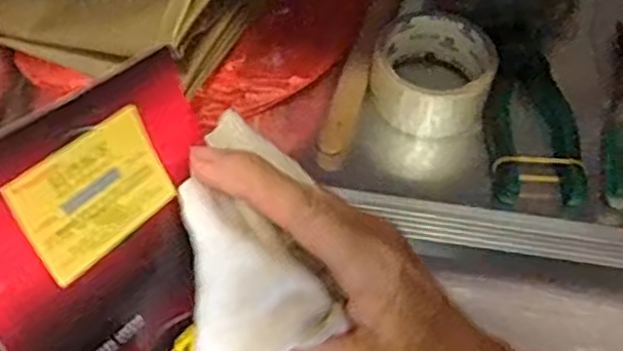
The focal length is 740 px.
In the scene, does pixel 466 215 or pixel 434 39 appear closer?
pixel 466 215

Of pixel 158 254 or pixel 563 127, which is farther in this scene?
pixel 563 127

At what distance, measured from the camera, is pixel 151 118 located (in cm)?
25.3

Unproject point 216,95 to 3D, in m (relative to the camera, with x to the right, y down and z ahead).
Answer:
(-0.064, -0.054, 0.499)

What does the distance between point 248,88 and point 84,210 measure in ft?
0.932

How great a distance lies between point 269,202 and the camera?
0.856 feet

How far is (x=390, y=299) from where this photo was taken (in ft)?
0.911

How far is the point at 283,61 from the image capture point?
1.680 feet

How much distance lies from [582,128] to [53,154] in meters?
0.409

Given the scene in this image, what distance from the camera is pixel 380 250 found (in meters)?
0.278

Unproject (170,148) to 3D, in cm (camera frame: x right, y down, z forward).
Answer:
(-5.0, -1.0, 26.1)

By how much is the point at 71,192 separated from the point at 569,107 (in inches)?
15.99

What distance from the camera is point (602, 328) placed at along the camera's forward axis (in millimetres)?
686

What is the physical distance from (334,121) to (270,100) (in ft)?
0.155

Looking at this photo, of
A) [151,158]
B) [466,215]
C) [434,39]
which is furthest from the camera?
[434,39]

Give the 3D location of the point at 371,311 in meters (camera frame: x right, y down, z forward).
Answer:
(0.023, 0.051, 0.278)

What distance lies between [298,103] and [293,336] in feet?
1.030

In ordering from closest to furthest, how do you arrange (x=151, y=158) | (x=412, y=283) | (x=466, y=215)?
(x=151, y=158) → (x=412, y=283) → (x=466, y=215)

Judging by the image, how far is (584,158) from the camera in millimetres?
511

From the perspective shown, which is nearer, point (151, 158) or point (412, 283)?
point (151, 158)

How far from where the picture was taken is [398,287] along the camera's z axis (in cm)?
27.8

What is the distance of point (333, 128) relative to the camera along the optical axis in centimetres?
51.1
